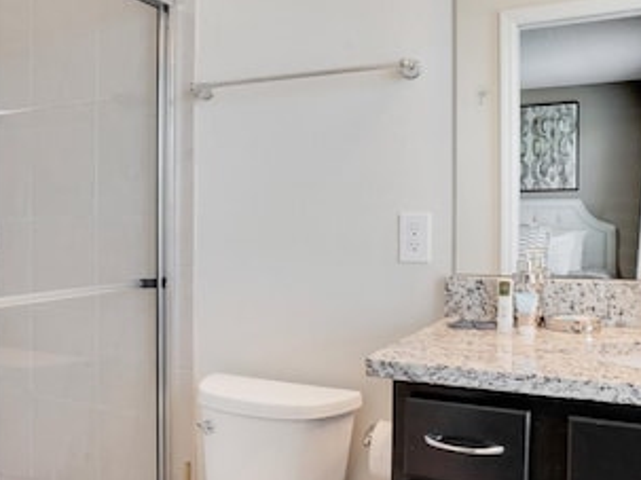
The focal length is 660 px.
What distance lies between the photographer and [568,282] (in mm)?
1561

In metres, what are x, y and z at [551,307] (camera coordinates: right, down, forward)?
(0.54, 0.16, 1.57)

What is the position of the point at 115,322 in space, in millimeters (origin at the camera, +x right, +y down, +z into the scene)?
(-649, 261, 2038)

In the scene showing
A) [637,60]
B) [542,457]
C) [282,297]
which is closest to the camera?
[542,457]

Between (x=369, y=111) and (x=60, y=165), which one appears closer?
(x=369, y=111)

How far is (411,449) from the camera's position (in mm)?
1118

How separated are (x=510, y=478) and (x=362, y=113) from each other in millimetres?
1026

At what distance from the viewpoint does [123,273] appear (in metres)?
2.00

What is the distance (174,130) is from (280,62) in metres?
0.41

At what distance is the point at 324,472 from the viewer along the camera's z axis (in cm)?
163

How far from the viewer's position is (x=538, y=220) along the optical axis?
5.24 ft

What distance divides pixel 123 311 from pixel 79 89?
72cm

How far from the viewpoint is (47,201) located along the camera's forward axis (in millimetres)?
2075

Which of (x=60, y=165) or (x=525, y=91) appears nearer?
(x=525, y=91)

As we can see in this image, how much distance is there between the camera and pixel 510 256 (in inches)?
63.6

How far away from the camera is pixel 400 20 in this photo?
5.67 ft

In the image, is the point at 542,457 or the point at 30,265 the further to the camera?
the point at 30,265

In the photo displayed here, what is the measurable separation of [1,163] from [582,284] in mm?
1755

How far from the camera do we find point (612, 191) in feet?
5.03

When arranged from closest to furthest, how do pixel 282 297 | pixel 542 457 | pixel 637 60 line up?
1. pixel 542 457
2. pixel 637 60
3. pixel 282 297

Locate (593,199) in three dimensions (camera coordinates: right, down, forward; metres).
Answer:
(0.63, -0.09, 1.55)

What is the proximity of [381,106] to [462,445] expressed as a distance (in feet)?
3.13

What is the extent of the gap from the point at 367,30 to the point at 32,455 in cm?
168
